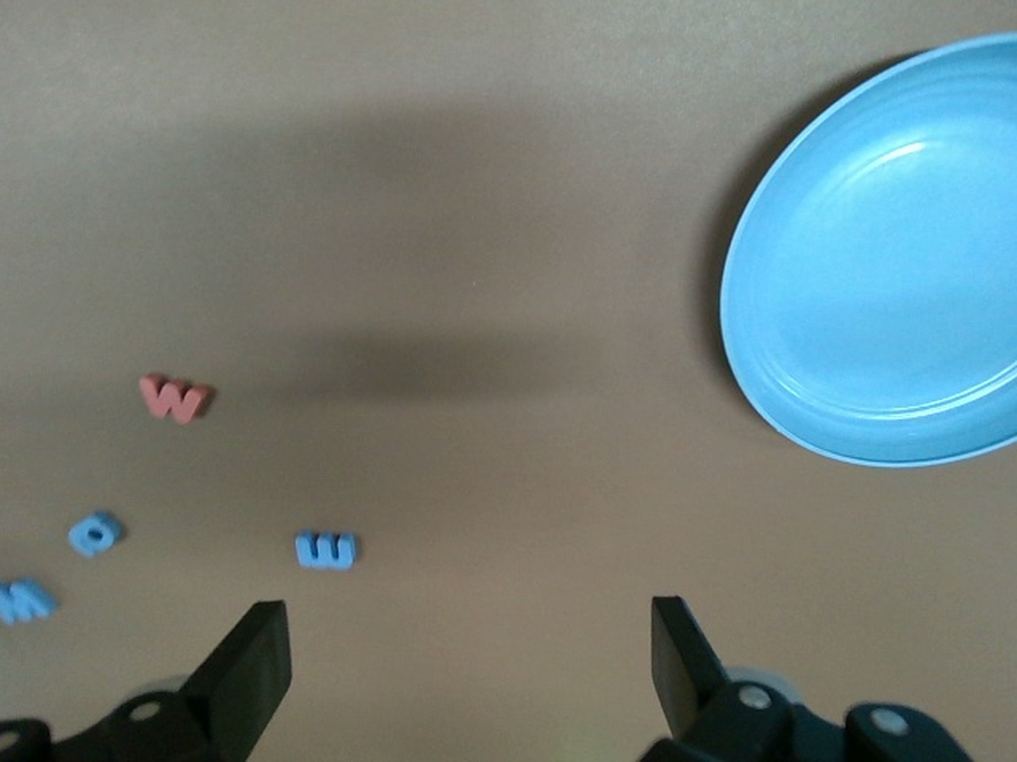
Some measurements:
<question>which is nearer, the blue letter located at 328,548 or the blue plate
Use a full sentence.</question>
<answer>In the comparison between the blue letter located at 328,548 and the blue plate, the closer to the camera is the blue plate.</answer>
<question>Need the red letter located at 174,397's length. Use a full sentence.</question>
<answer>Measured end to end, the red letter located at 174,397 is approximately 3.7 cm.</answer>
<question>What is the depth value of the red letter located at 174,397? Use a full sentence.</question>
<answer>Measured from the camera, the red letter located at 174,397 is 34.8 cm away.</answer>
